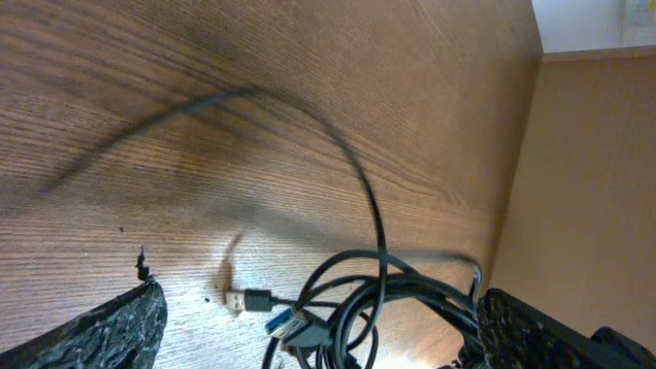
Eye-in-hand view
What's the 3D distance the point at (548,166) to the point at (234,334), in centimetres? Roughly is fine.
That's roughly 81 centimetres.

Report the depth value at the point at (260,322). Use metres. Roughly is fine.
Roughly 0.24 metres from the viewpoint.

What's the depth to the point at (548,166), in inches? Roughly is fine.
Looks like 30 inches.

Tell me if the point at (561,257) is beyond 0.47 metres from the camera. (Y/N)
Y

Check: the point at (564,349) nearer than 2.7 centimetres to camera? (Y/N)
N

